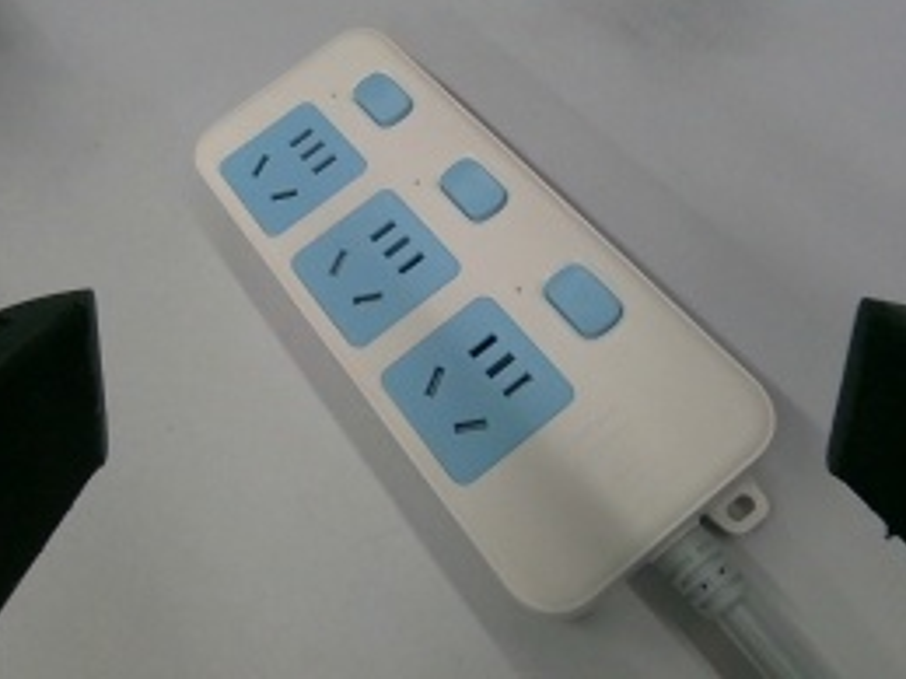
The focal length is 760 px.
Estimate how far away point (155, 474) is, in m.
0.219
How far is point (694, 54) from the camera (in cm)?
23.9
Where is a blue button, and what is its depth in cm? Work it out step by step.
Pixel: (575, 292)
Endpoints: (557, 274), (609, 326)
Size in pixels = sqrt((609 - 557)**2 + (326 - 274)**2) = 74 px
True size ~ 1.7 cm
Distance from the camera = focal length * true size / size in pixels = 760 * 1.7 / 74 = 17.5 cm
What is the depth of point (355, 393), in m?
0.216
